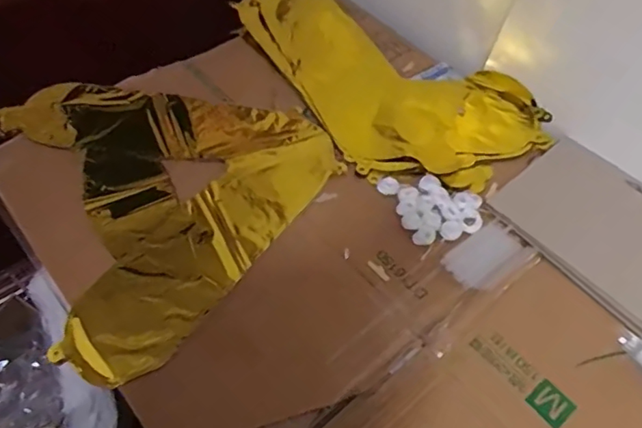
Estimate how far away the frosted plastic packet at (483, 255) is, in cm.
54.7
